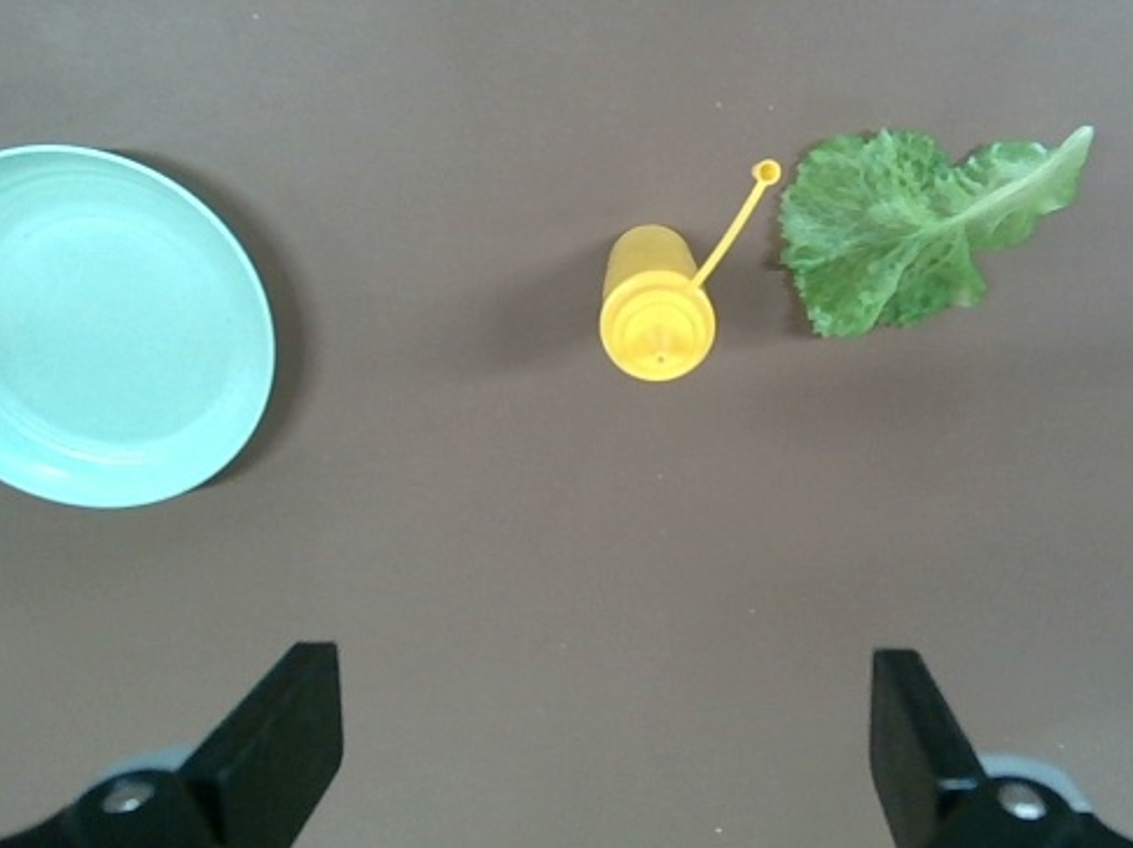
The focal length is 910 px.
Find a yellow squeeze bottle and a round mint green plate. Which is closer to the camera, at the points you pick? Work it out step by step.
Yellow squeeze bottle: at (655, 311), depth ≈ 36.4 cm
Round mint green plate: at (94, 311), depth ≈ 49.2 cm
Depths: 36.4 < 49.2
Closer to the camera: yellow squeeze bottle
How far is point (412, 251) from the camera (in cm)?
50.0
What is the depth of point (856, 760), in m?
0.608
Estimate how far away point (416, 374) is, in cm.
51.8
